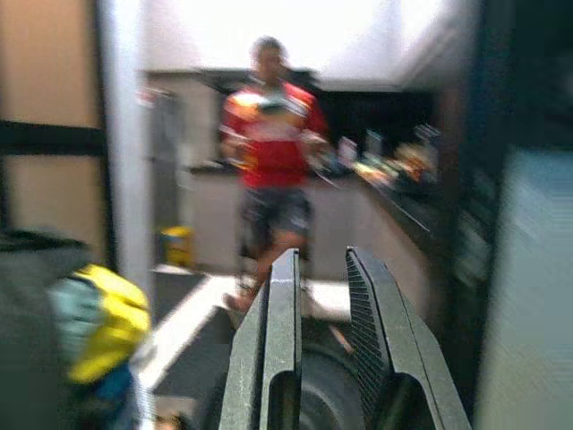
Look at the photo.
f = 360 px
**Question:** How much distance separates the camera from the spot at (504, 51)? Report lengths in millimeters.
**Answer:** 298 mm

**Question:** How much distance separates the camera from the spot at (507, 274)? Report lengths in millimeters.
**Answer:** 300 mm

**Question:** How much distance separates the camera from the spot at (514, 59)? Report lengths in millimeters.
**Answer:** 293 mm

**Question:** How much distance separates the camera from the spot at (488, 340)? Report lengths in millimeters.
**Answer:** 319 mm

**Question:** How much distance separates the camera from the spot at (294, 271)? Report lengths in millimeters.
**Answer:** 93 mm

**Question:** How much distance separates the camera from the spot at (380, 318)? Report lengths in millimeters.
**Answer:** 80 mm

